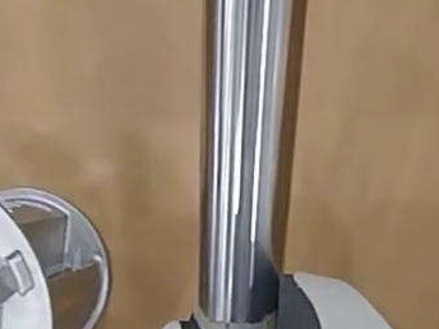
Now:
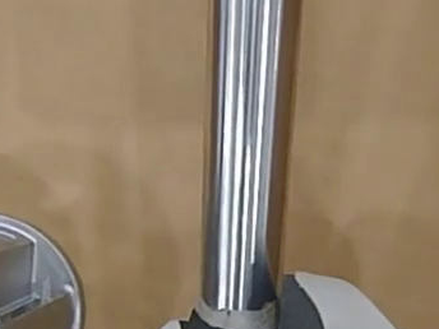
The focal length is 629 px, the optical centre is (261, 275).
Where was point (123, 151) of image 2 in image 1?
[150, 134]
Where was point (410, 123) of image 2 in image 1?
[413, 114]
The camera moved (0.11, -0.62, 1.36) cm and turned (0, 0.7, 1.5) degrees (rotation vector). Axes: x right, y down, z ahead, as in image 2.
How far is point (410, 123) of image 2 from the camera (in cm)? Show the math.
Same point in image 1: (413, 114)
Lens distortion: small
With the camera's turn undone = (413, 114) rotated by (0, -0.7, -1.5) degrees = (401, 111)
Shift in y = 111 - 123 = -12 px
Pixels from centre = 111 - 275 = -164 px
Depth = (focal length * move down - pixels from centre * move ahead) / shift = (629 * (-0.62) - (-164) * 1.36) / (-12) = (-389.98 - (-223.04)) / (-12) = -166.94 / (-12) = 13.9 cm
